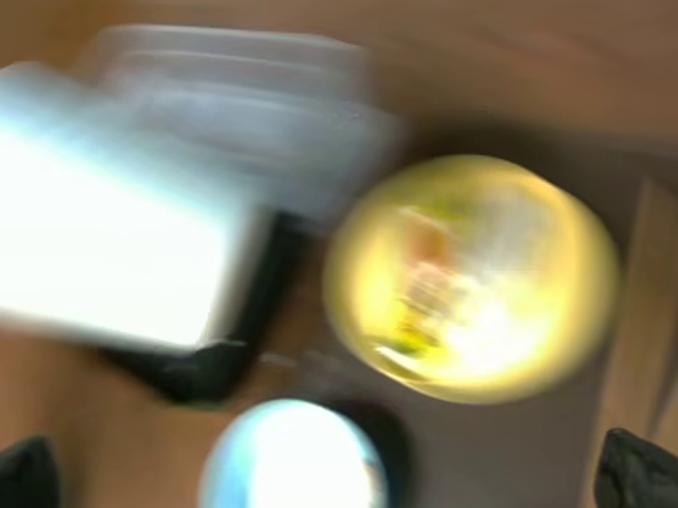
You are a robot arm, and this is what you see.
**Question:** From where this photo was taken, how far away is the surface at 289,379?
**Answer:** 17.7 inches.

**Question:** Tell me whether the surface at 605,501 is closer to the camera than the surface at 500,28.
**Answer:** yes

**Question:** Between the surface at 500,28 and the surface at 313,353, what's the distance?
**Answer:** About 13.8 inches.

**Question:** Of the surface at 133,446 and the surface at 275,142, which is a longer way from the camera?
**Answer:** The surface at 275,142 is deeper.

